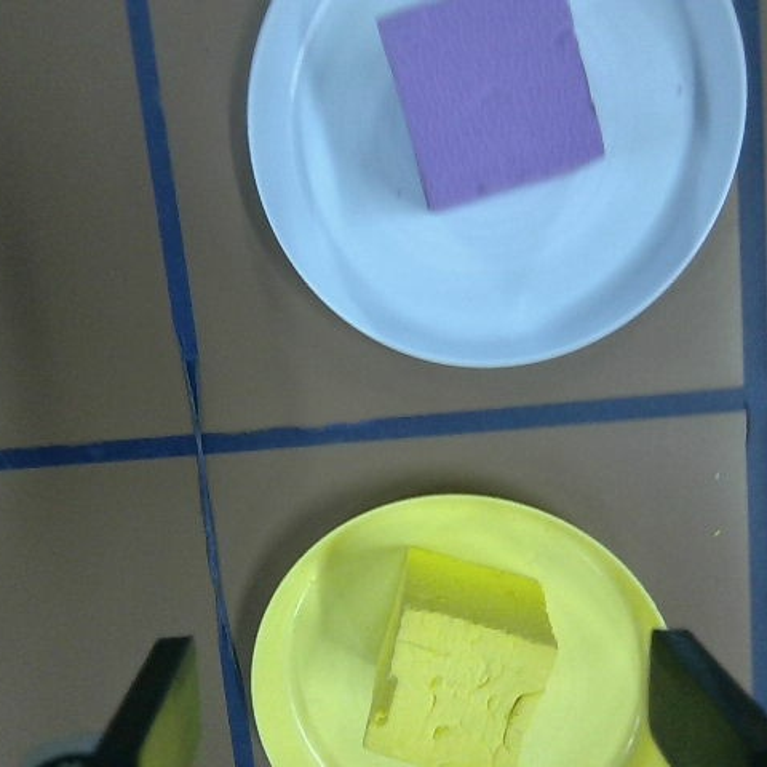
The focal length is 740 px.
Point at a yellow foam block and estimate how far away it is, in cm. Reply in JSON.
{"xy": [462, 678], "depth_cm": 27.4}
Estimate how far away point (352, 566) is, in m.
0.329
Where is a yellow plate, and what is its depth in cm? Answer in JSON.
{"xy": [312, 638], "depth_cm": 33.7}
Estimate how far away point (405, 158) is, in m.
0.303
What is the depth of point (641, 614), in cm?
31.5
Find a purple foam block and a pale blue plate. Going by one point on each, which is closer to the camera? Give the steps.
Purple foam block: at (492, 101), depth ~ 23.5 cm
Pale blue plate: at (329, 258), depth ~ 30.8 cm
Compare the depths: 23.5 < 30.8
Closer: purple foam block
